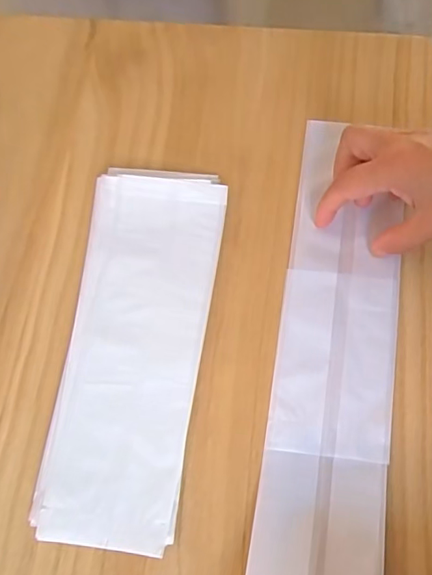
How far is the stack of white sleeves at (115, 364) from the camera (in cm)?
33.8
